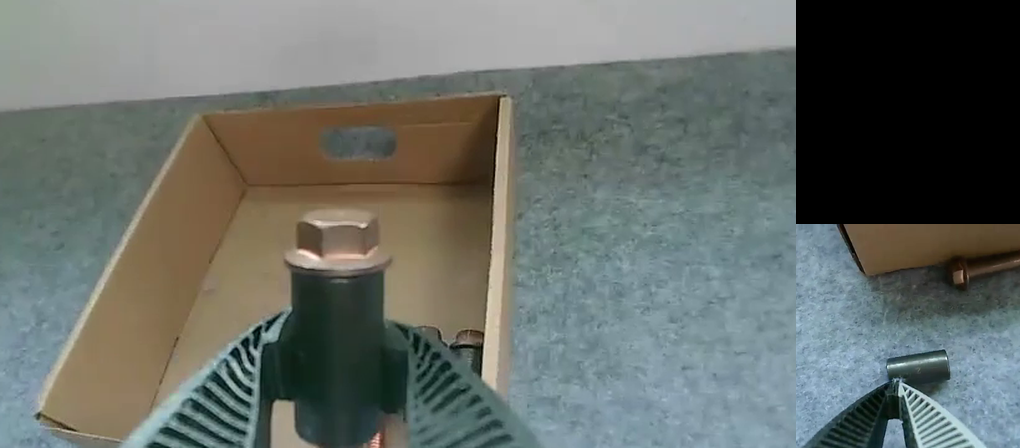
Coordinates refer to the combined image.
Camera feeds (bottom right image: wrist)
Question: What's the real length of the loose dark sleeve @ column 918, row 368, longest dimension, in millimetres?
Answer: 34

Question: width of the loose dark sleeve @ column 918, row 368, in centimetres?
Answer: 1.6

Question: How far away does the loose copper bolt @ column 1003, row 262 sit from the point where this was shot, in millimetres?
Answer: 149

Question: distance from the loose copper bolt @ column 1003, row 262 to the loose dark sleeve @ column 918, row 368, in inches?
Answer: 3.3

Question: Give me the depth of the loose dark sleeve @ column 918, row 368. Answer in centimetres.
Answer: 13.1

